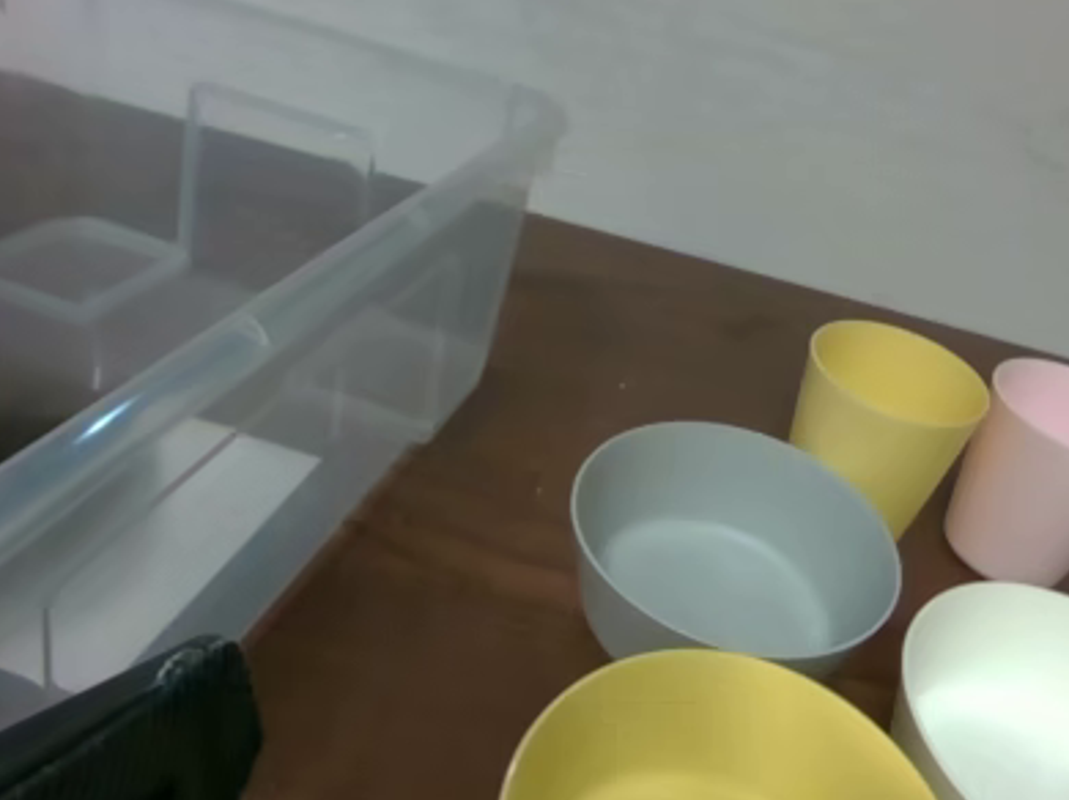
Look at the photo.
### Measure the width of the yellow cup seen at (883, 412) from the image. Use millimetres.
about 69mm

### At what distance from the camera does the pale grey bowl seen at (738, 563) appear? Use millimetres.
about 362mm

### how far is the yellow cup seen at (883, 412) from the pale grey bowl seen at (738, 563) in real life
Use millimetres.
about 86mm

